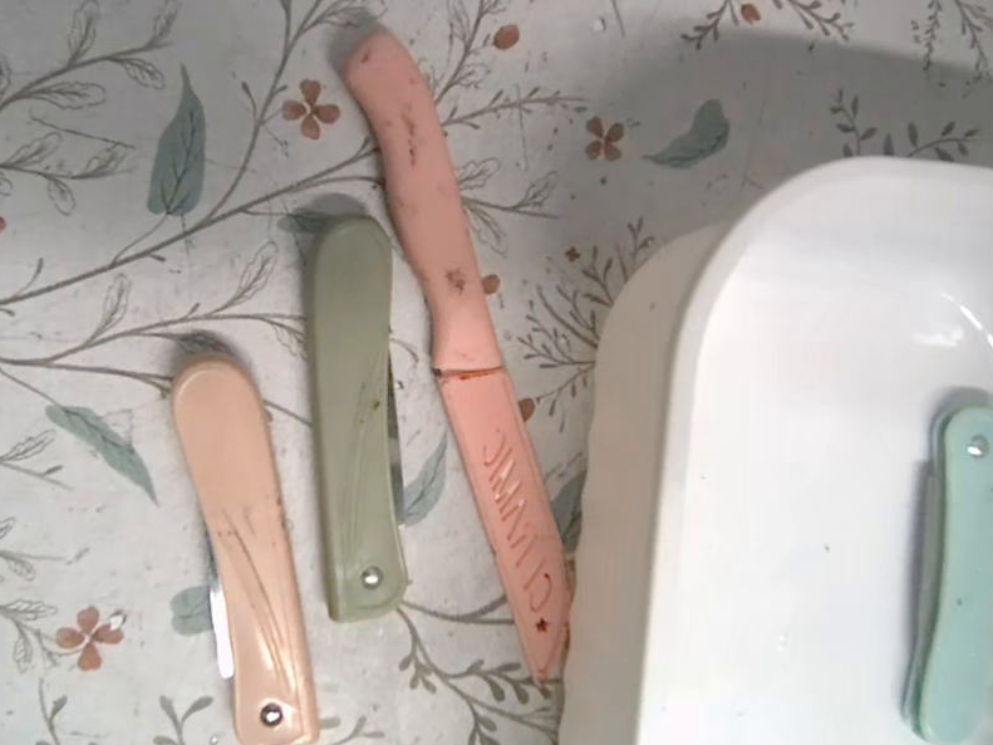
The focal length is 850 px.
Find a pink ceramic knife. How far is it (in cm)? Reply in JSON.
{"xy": [383, 77], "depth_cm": 21.8}
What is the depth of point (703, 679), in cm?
24.9
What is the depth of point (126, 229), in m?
0.217
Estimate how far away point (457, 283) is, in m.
0.225
